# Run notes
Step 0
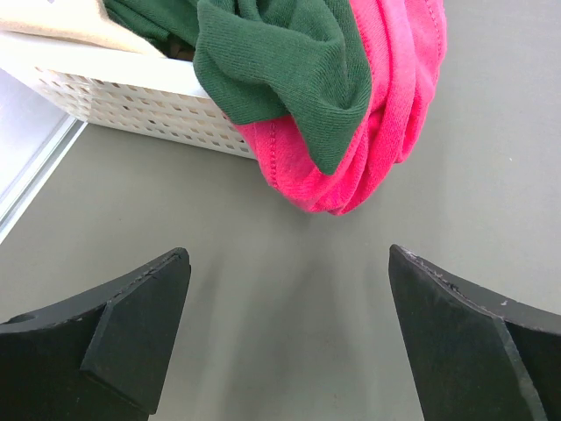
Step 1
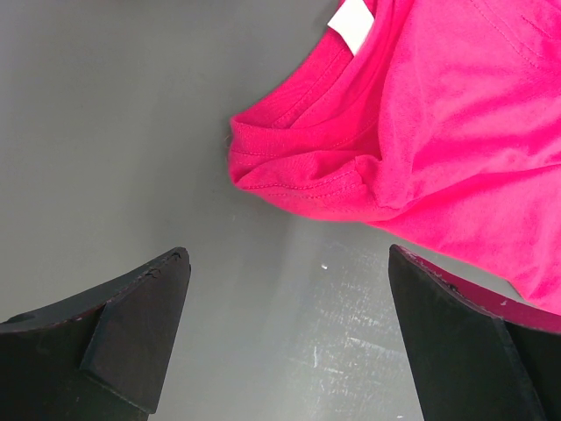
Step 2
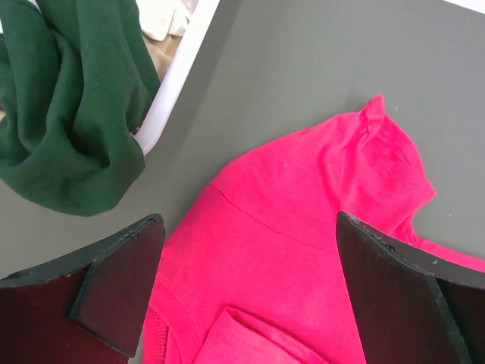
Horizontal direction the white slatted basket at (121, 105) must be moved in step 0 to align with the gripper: right.
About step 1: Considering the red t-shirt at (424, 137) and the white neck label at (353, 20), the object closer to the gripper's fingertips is the red t-shirt.
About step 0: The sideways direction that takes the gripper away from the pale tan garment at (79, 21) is right.
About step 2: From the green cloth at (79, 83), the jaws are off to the right as seen in the photo.
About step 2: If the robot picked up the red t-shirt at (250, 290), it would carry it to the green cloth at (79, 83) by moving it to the left in the frame.
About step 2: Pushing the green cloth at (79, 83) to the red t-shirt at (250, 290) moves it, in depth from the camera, farther
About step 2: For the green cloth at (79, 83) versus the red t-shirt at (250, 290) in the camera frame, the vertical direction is up.
